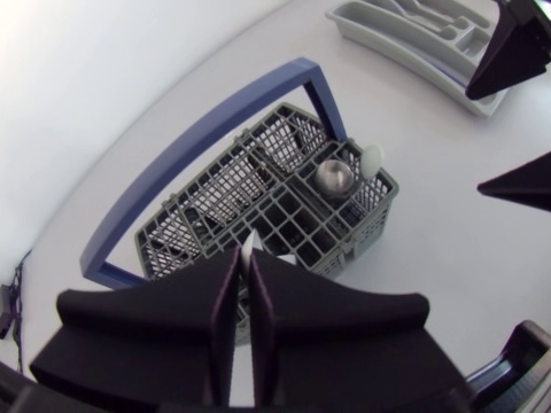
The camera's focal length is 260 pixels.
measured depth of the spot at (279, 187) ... 0.214 meters.
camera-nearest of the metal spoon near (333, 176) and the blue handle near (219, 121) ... The blue handle.
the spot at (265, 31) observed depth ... 0.531 meters.
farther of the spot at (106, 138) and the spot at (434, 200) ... The spot at (106, 138).
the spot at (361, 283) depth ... 0.275 meters.
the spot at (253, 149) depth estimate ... 0.241 meters.
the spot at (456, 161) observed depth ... 0.285 meters.
